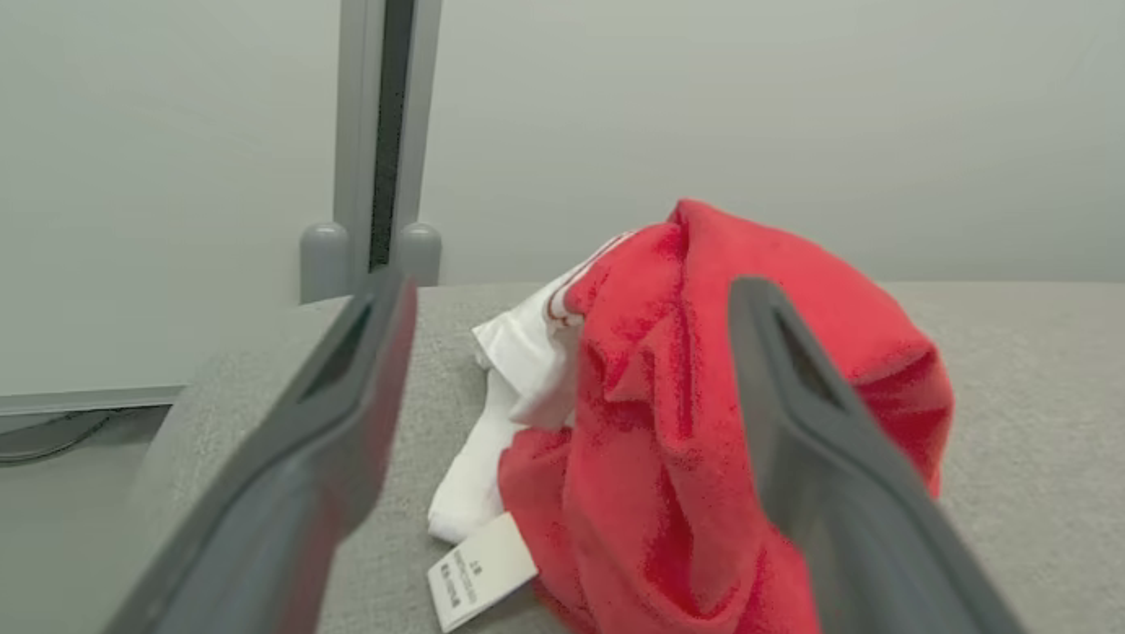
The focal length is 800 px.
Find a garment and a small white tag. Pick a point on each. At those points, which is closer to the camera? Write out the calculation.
Garment: pixel (674, 576), depth ≈ 17.9 cm
Small white tag: pixel (487, 567), depth ≈ 22.8 cm
Depths: 17.9 < 22.8
Closer to the camera: garment
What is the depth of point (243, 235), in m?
0.65
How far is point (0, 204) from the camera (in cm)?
57.8
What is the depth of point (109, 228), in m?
0.61
